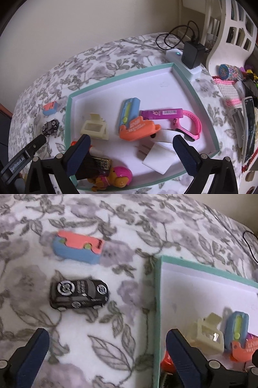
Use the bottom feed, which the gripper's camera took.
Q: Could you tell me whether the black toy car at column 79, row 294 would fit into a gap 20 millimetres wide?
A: no
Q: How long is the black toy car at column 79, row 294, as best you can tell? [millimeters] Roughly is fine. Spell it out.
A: seventy-two millimetres
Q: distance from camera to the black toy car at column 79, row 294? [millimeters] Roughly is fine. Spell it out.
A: one hundred eighty-four millimetres
